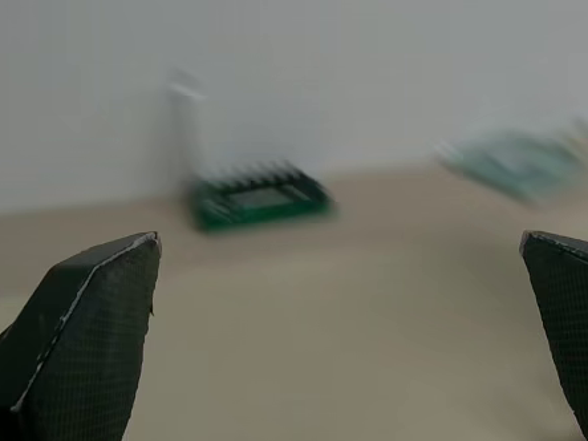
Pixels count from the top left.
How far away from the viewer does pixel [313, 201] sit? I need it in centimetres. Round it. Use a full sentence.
Measured from the camera, pixel [313, 201] is 60 centimetres away.
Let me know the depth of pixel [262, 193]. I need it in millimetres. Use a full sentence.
In this image, the depth of pixel [262, 193] is roughly 619 millimetres.
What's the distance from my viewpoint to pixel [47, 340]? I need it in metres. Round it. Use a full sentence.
Pixel [47, 340] has a depth from the camera of 0.06 metres.
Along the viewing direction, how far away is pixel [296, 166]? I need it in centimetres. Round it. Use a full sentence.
The range from the camera to pixel [296, 166] is 71 centimetres.
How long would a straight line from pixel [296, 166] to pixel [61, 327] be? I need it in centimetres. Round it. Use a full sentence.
The distance from pixel [296, 166] to pixel [61, 327] is 65 centimetres.
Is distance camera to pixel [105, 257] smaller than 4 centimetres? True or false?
false
